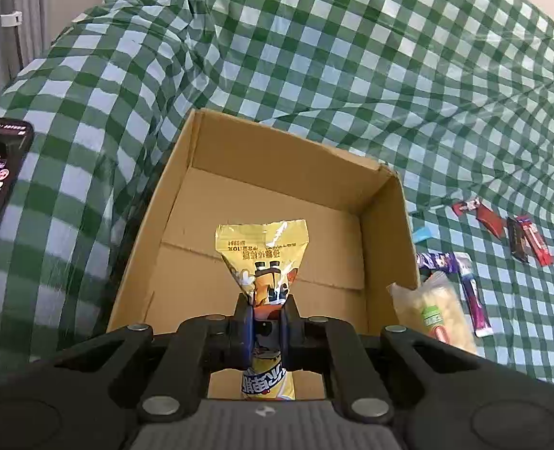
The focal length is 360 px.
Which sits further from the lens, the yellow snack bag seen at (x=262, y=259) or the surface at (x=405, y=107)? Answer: It would be the surface at (x=405, y=107).
